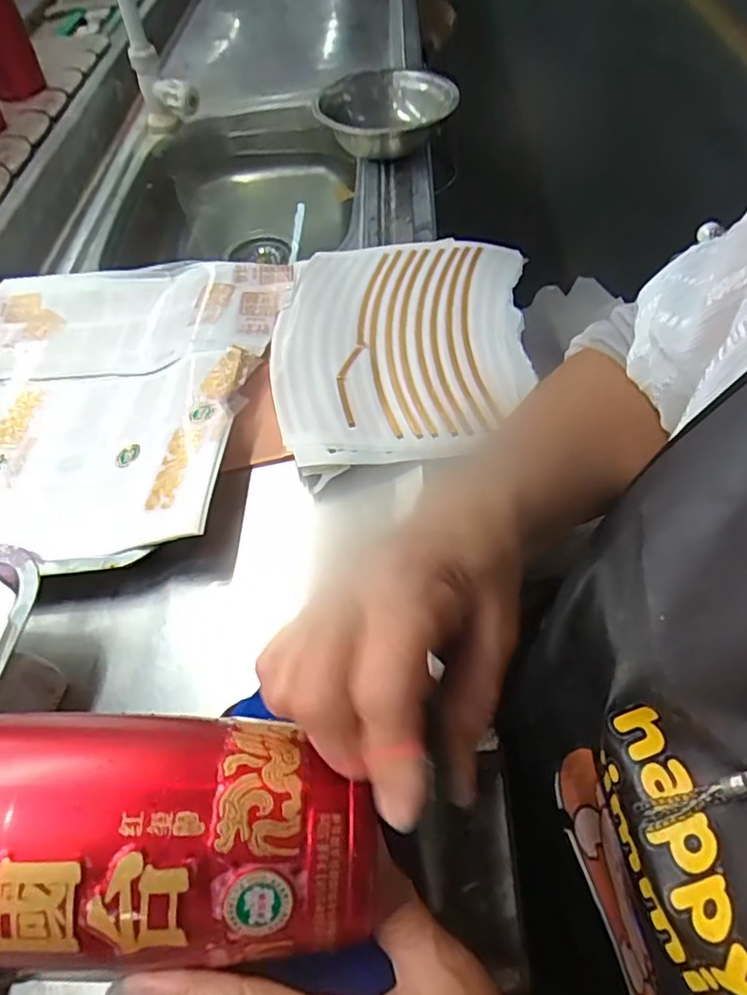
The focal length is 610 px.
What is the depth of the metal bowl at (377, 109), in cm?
72.2
